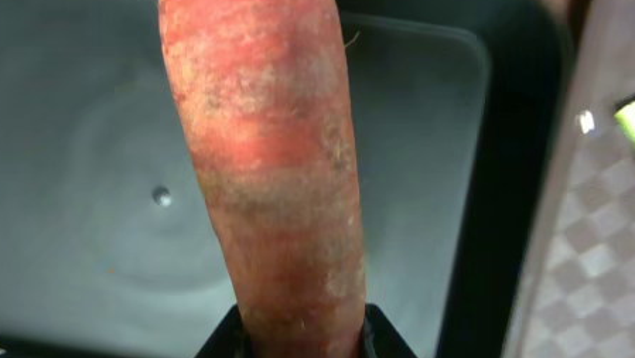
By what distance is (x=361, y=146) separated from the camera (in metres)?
0.18

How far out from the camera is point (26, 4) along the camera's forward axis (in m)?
0.18

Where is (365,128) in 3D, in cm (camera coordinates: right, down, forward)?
(1.9, -2.0, 18.4)

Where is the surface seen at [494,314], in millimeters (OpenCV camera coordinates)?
(62, 48, 166)

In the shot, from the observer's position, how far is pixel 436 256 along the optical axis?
190mm

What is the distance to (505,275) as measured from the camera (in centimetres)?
16.1

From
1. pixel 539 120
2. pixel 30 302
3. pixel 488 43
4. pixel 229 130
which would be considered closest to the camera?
pixel 229 130

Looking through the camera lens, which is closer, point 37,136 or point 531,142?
point 531,142

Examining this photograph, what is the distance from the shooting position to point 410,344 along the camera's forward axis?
196mm

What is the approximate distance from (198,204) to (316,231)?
0.13 meters

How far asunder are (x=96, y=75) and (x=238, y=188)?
141 millimetres

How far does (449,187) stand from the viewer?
0.19 m

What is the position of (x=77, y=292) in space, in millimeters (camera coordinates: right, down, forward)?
(-105, 49, 196)

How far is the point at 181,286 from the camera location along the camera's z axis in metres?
0.19

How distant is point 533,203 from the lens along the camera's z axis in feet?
0.49

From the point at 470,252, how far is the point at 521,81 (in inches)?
2.67

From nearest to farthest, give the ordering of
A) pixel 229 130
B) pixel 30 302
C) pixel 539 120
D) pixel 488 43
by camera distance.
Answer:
pixel 229 130, pixel 539 120, pixel 488 43, pixel 30 302

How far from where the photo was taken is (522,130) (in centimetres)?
16.2

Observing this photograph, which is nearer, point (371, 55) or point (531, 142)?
point (531, 142)

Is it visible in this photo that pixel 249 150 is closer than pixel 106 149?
Yes

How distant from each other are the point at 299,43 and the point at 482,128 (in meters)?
0.13

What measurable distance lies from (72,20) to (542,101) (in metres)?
0.18

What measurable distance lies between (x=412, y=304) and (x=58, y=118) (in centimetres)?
16.6
